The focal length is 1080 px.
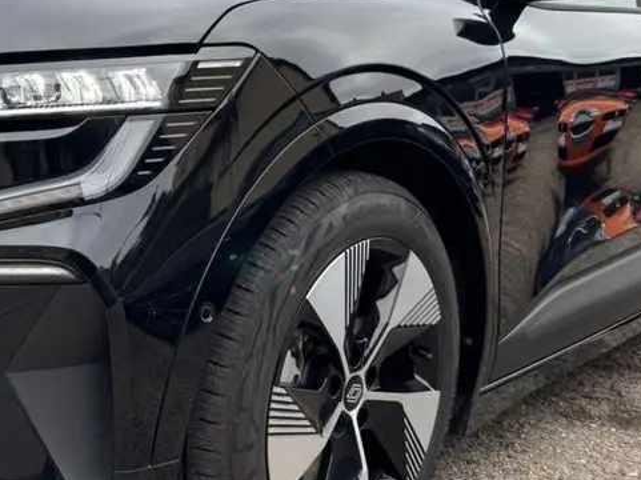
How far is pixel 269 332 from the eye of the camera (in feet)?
5.59

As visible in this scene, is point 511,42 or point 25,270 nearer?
point 25,270

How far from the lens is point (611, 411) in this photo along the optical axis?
3231 millimetres

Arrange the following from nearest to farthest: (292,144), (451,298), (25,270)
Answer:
(25,270) < (292,144) < (451,298)

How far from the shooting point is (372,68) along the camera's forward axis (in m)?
1.92

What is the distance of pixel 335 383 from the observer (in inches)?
75.6

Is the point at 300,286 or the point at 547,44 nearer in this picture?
the point at 300,286

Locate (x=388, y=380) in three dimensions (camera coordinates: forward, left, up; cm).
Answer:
(208, -12, -26)

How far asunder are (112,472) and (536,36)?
1414 millimetres

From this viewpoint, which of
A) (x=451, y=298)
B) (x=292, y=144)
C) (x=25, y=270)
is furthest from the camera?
(x=451, y=298)

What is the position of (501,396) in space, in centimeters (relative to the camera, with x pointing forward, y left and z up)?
(246, -39, -34)

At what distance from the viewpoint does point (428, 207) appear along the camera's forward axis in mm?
2173

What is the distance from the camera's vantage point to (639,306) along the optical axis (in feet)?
10.1

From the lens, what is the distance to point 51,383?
4.89ft

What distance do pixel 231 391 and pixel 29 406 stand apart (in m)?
0.32

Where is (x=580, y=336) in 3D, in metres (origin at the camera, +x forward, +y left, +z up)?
(2.76, -0.63, -0.23)

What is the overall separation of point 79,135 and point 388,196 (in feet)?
2.19

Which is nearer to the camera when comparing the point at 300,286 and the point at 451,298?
the point at 300,286

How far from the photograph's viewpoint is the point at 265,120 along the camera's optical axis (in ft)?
5.48

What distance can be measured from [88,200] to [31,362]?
0.24 metres

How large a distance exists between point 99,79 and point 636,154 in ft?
5.78

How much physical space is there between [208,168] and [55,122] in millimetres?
237

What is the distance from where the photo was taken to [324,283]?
1832mm
